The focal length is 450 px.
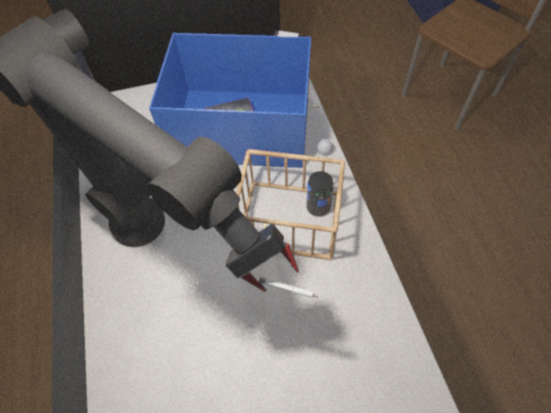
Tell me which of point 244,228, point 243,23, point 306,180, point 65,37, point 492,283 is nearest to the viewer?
point 244,228

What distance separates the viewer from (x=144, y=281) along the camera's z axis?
1124 mm

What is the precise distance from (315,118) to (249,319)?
66.8 centimetres

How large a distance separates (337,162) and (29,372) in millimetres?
1665

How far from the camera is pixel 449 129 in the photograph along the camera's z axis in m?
2.57

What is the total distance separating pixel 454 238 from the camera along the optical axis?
86.36 inches

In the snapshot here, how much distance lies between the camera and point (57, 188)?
1.13 meters

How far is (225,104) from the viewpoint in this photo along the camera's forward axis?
1.37 m

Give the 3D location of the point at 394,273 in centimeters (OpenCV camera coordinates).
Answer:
(29.7, 16.6, 111.6)

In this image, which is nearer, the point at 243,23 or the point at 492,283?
the point at 243,23

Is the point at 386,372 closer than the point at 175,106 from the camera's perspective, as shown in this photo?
Yes

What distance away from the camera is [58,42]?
2.584ft

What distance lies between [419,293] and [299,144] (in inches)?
46.34

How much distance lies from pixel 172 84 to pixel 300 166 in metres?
0.45

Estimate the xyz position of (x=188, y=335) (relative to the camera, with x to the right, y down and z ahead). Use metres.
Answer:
(-0.203, 0.304, 1.048)

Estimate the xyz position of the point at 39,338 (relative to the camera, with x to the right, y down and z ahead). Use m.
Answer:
(-1.053, 0.589, 1.993)

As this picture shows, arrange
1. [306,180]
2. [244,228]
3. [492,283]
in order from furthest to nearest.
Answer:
[492,283] → [306,180] → [244,228]

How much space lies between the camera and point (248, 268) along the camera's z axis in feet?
2.60

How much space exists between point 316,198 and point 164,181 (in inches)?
20.02

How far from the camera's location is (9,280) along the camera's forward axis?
214.9 centimetres

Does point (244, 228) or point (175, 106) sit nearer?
point (244, 228)

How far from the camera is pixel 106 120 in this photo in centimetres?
74.4

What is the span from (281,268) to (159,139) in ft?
1.70
